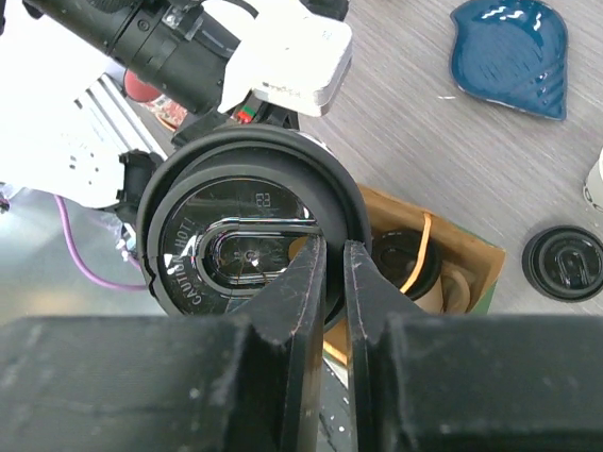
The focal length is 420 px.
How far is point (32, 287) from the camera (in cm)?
70.5
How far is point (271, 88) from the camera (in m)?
0.205
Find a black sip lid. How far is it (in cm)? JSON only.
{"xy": [566, 261], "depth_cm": 47.2}
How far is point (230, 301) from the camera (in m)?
0.154
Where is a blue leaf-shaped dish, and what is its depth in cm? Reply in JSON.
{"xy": [508, 55], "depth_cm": 57.2}
